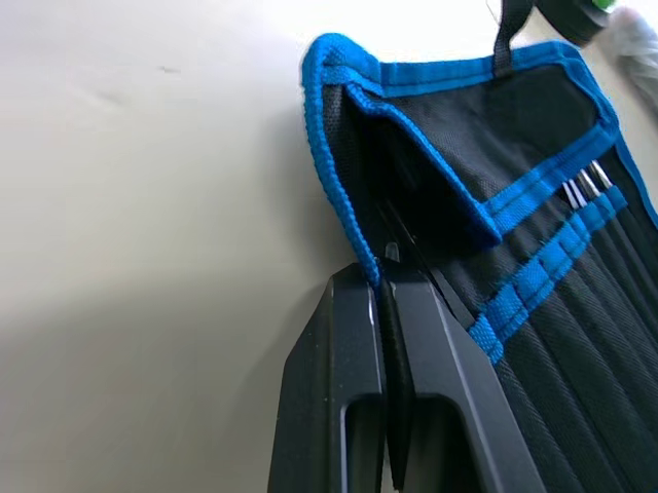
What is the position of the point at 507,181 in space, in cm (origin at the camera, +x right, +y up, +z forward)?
(5.8, 2.0, 13.1)

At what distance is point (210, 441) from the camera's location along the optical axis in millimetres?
76

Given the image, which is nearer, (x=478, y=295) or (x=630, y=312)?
(x=478, y=295)

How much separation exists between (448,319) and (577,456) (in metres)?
0.07

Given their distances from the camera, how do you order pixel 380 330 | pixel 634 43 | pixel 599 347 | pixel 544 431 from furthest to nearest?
1. pixel 634 43
2. pixel 599 347
3. pixel 544 431
4. pixel 380 330

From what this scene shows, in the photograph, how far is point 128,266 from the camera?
82 millimetres

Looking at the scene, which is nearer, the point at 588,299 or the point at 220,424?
the point at 220,424

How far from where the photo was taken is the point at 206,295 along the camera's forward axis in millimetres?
86

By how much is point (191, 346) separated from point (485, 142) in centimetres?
11.4

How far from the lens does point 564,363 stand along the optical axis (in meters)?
0.11

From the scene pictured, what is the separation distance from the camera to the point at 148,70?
4.02 inches

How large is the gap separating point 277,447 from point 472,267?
0.07m

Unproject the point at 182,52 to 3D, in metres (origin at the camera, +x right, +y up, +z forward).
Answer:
(-0.039, 0.051, 0.108)

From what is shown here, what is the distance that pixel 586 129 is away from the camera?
6.49 inches

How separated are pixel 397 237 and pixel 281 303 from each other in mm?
34

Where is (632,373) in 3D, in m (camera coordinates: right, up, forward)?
(0.100, -0.043, 0.130)

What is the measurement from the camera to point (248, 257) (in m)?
0.09

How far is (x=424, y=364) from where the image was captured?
0.06 m

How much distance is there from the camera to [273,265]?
95 millimetres

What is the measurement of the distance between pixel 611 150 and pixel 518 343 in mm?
127

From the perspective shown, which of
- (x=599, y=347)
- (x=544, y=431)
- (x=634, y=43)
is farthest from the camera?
(x=634, y=43)

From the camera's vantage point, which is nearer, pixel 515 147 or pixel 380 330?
pixel 380 330

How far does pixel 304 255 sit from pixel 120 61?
0.07 metres
